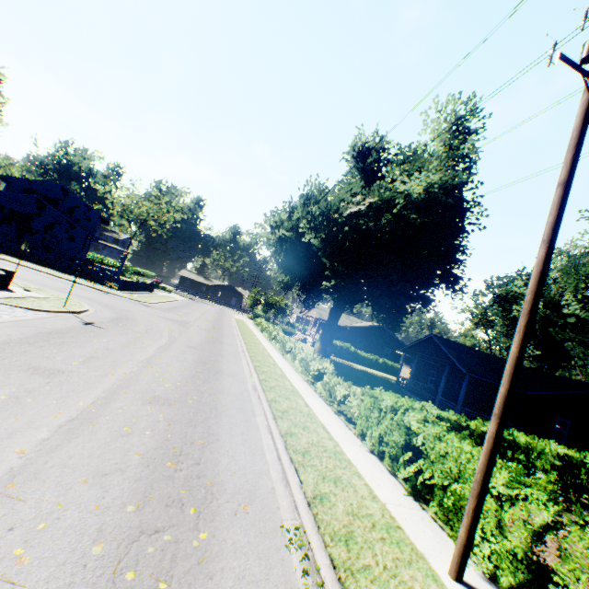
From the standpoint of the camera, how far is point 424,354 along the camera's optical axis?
2661 cm

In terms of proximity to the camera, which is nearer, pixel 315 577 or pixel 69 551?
pixel 69 551

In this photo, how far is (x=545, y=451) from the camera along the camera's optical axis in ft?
38.8

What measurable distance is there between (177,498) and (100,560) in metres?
1.36

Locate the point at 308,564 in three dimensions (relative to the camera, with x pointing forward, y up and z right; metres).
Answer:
(4.17, -3.82, 0.20)

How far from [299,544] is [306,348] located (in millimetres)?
34924

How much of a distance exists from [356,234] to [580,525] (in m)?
20.3

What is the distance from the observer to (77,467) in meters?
4.45

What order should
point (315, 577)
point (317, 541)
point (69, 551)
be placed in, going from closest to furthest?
point (69, 551), point (315, 577), point (317, 541)

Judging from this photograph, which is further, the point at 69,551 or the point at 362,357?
the point at 362,357

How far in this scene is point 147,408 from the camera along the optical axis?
7.12 metres

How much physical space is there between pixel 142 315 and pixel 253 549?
1897cm

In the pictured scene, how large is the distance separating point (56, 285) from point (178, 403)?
1835cm

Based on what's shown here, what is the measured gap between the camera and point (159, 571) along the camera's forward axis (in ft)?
10.9

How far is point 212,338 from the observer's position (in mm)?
20766

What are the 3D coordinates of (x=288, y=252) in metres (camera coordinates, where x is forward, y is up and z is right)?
(27.22, 3.87, -0.55)

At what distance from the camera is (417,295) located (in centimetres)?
2602

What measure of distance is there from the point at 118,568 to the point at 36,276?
2487 cm

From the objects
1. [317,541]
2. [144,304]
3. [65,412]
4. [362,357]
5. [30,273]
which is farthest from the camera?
[362,357]

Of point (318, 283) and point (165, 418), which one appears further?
point (318, 283)

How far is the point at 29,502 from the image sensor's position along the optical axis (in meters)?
3.62

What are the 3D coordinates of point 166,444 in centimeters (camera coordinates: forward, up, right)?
(588, -299, -256)

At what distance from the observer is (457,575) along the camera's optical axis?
4672mm
